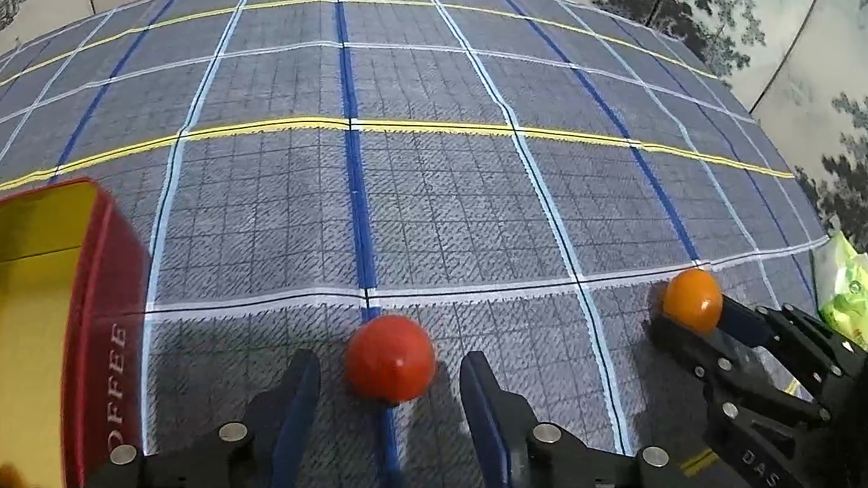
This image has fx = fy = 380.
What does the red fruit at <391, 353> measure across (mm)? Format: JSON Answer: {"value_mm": 30}
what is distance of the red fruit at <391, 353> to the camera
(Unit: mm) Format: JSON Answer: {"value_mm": 119}
